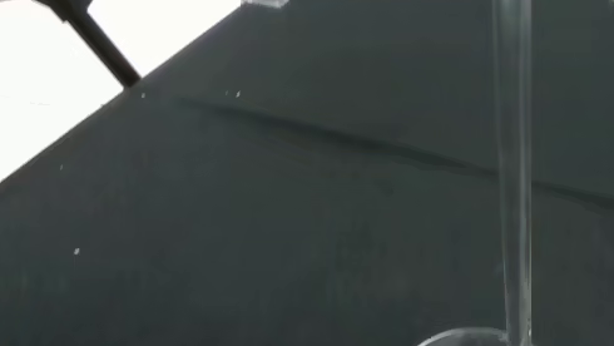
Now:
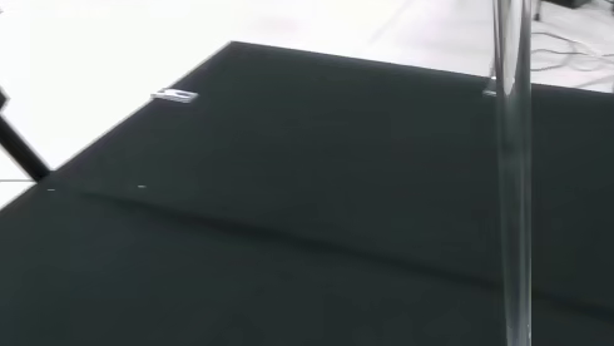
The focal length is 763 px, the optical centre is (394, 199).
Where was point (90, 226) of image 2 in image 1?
[186, 134]
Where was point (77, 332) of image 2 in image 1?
[178, 246]
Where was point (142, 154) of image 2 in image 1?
[236, 60]
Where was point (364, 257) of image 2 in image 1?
[489, 174]
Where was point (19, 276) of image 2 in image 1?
[113, 184]
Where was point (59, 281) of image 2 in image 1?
[156, 191]
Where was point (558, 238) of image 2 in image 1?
out of view
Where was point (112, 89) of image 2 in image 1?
[184, 13]
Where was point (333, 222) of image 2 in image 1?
[451, 135]
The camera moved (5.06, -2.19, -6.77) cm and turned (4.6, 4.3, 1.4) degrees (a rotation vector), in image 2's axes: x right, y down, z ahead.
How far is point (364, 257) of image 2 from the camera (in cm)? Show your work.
In image 1: (489, 174)
Lens distortion: small
With the camera's turn undone = (489, 174) rotated by (-4.6, -4.3, -1.4) degrees = (431, 234)
Disparity in x = 431 - 364 = 67 px
Pixels from centre = 431 - 394 = 37 px
Depth = (focal length × move right - pixels from centre × move ahead) / disparity = (763 × 5.06 - 37 × (-6.77)) / 67 = (3860.78 - (-250.49)) / 67 = 4111.27 / 67 = 61.4 cm
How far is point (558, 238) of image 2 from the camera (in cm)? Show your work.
In image 1: out of view, so can't triangulate
Depth by eye ≈ 62.0 cm
